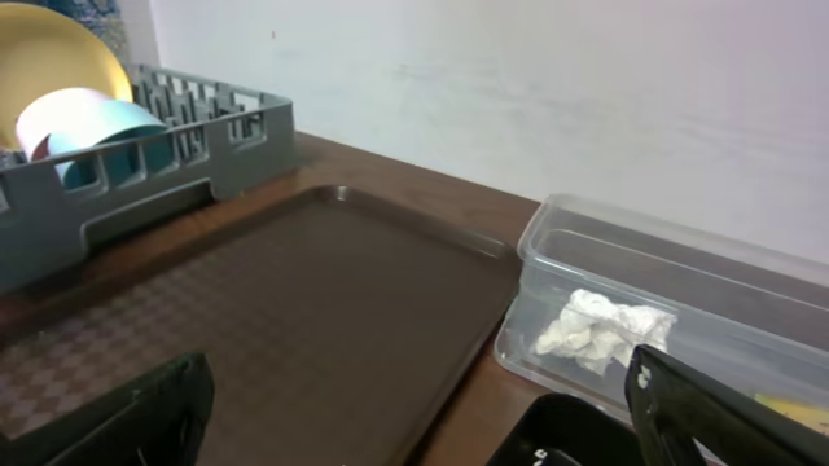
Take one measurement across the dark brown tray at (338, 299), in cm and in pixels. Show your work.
Real span: about 35.4 cm
Edge pixels: (48, 326), (494, 326)
Span in the image = 494 - 48 = 446 px
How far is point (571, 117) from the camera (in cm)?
54.4
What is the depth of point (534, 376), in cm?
31.8
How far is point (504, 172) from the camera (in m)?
0.621
